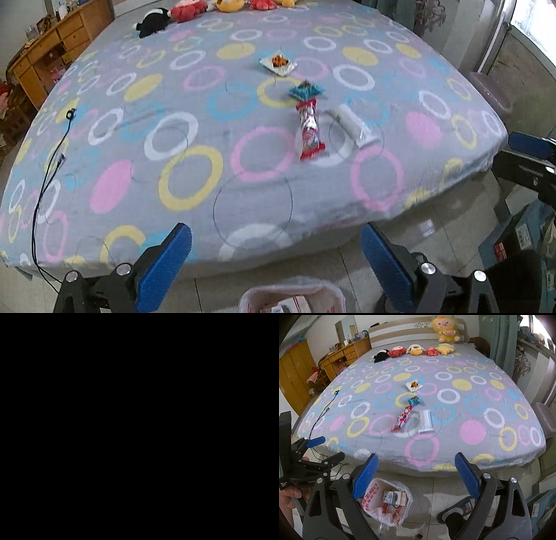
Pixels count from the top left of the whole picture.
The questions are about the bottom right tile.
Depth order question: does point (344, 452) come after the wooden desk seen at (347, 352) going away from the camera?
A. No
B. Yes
A
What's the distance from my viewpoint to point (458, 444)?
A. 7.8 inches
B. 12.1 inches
B
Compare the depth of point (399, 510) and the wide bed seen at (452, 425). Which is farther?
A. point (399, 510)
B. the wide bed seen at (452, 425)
A
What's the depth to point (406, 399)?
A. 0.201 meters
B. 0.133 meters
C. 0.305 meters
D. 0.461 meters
D
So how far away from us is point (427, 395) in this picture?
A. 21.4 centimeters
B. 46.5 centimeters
B
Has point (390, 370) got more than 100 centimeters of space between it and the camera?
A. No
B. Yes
A
